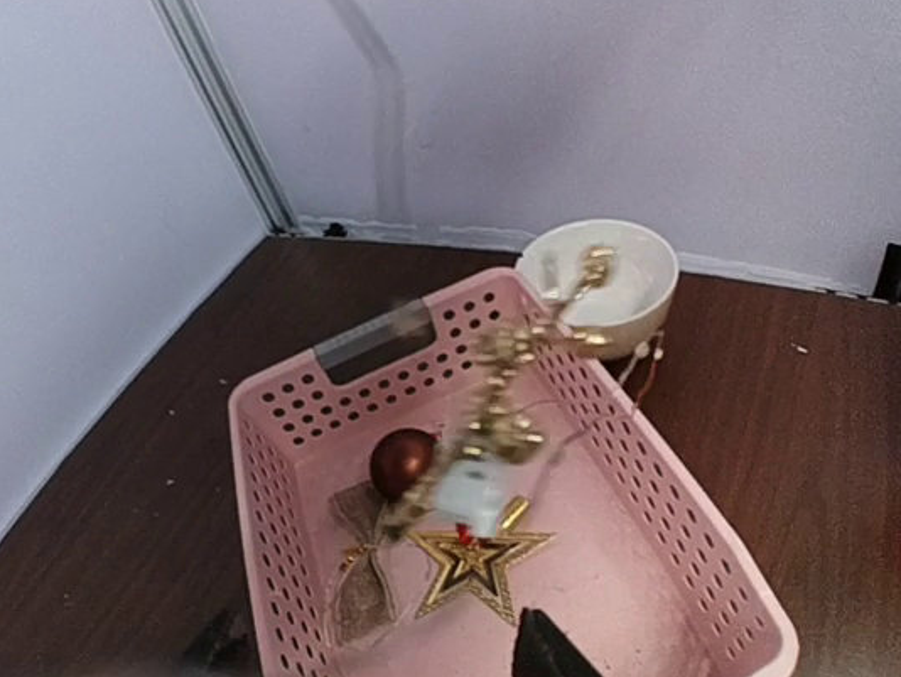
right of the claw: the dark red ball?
yes

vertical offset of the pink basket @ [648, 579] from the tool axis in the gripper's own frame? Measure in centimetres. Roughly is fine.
down 14 centimetres

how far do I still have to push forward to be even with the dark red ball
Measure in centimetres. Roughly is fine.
22 centimetres

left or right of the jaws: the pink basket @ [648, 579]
right

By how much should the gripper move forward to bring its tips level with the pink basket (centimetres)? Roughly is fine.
13 centimetres

